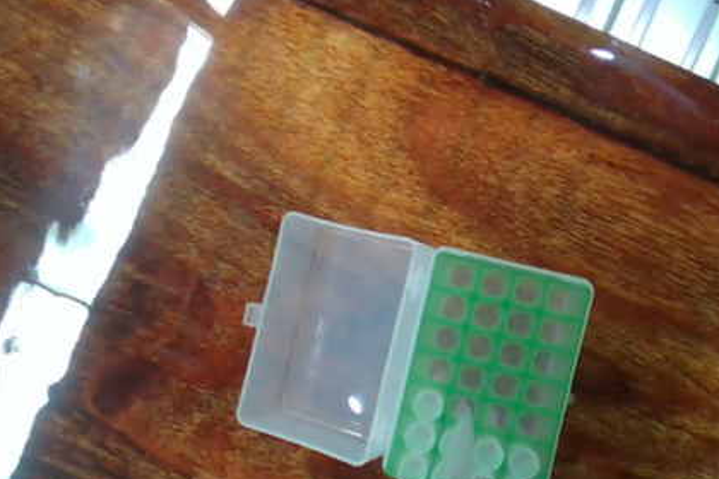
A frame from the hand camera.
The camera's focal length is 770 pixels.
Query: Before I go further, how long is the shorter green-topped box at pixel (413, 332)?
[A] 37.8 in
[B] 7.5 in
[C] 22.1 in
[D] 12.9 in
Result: [B]
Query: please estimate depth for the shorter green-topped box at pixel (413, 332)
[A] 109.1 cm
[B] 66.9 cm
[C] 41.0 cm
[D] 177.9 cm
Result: [C]
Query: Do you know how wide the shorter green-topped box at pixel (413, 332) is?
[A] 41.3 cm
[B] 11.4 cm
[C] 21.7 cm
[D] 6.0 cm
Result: [B]
